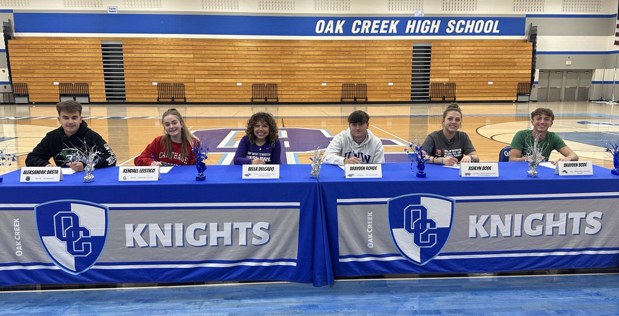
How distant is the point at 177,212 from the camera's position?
2.62 meters

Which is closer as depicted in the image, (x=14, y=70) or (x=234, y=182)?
(x=234, y=182)

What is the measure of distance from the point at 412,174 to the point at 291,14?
2033 cm

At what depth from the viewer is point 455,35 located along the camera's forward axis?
22406 mm

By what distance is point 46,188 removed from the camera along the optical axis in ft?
8.23

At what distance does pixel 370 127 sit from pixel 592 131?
5724 mm

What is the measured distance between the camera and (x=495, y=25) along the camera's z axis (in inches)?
883

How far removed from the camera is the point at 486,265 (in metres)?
2.83

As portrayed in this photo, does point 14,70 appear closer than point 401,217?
No

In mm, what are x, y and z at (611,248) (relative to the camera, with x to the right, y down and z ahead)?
(2107, 632, 2881)

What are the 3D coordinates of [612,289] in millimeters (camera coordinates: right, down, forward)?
(1946, 848, 2656)

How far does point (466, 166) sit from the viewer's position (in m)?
2.77

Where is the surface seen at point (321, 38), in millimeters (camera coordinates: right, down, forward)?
(647, -6349, 22047)

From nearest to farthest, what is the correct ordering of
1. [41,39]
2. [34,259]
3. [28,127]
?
1. [34,259]
2. [28,127]
3. [41,39]

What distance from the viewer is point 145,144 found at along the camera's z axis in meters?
8.68

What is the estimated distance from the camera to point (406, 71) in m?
22.5

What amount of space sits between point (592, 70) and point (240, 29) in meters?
20.7

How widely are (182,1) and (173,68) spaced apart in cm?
340

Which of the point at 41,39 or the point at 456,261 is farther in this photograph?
the point at 41,39

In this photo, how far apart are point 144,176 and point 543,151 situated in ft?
11.4

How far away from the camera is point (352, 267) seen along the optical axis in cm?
278

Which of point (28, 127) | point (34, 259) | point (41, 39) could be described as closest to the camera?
point (34, 259)

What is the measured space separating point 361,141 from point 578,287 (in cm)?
191
